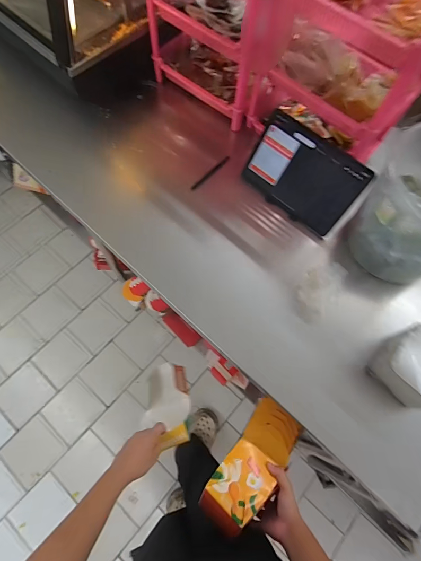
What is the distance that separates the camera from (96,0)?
0.741m

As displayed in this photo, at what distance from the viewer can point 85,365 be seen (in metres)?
1.438

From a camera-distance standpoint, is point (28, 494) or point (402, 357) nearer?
point (402, 357)

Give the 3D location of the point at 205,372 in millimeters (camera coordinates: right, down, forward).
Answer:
(-22, 408, 1388)

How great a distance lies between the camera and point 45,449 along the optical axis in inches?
51.23

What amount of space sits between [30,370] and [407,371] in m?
1.448

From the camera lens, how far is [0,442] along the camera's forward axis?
4.245 ft

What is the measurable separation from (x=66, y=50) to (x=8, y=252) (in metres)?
1.205

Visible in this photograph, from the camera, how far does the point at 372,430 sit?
598 mm

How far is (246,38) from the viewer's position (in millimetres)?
637

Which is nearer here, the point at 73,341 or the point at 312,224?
the point at 312,224

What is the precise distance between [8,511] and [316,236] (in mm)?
1532

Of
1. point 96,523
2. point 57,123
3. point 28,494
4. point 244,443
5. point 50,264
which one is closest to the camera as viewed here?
point 96,523

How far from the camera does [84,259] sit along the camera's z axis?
5.130 ft

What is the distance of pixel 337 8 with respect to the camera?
522 mm

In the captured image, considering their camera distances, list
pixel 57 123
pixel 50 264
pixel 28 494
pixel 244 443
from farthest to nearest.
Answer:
pixel 50 264 > pixel 28 494 > pixel 57 123 > pixel 244 443

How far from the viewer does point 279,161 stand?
70.1cm

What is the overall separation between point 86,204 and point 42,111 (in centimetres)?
33.6

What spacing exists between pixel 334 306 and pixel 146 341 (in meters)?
1.031

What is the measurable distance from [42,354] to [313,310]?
1279 mm

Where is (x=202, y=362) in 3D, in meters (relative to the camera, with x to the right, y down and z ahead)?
(-0.034, 0.367, 1.391)

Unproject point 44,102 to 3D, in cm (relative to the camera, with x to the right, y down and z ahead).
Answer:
(-55.9, -60.0, 105.5)
